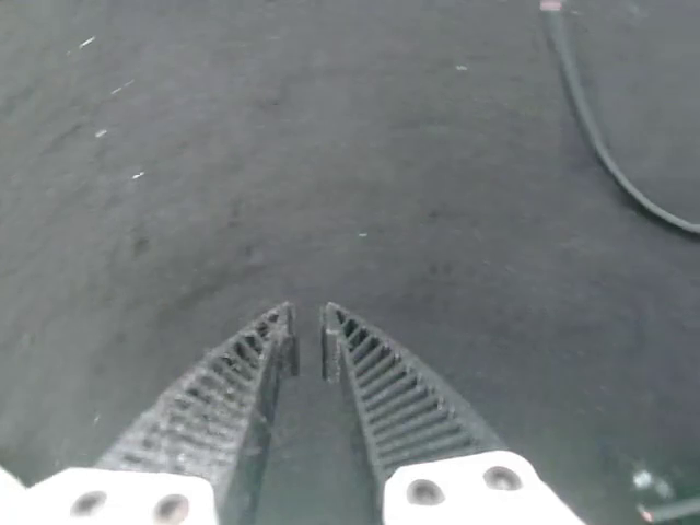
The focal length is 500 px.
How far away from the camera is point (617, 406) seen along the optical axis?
0.147m

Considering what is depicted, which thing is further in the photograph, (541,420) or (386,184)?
(386,184)

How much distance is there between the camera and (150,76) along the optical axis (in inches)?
7.47

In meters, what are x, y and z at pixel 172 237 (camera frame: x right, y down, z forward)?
(-0.060, -0.006, 0.174)

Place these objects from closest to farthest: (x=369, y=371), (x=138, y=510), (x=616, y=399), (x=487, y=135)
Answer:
(x=138, y=510)
(x=369, y=371)
(x=616, y=399)
(x=487, y=135)

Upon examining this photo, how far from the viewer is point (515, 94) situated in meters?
0.172

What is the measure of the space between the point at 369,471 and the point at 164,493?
34 millimetres

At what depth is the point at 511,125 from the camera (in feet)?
0.557

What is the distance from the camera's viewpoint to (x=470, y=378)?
15.3 centimetres

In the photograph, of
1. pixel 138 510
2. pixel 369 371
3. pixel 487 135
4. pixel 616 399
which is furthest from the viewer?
pixel 487 135

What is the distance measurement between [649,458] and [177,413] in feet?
0.434

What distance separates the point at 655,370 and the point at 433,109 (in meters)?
0.108

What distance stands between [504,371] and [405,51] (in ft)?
0.380

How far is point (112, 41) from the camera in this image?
0.640 ft

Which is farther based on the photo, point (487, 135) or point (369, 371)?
point (487, 135)

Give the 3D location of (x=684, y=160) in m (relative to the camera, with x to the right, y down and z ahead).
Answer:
(0.110, -0.031, 0.161)

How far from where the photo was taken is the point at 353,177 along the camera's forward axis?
0.564 ft

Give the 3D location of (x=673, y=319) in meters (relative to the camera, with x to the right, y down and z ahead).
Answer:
(0.099, 0.020, 0.150)

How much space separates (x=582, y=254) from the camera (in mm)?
158

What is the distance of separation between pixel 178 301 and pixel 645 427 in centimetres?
15.0

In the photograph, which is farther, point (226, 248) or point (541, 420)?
point (226, 248)

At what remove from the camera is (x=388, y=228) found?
16.7cm

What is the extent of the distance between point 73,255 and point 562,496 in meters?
0.176
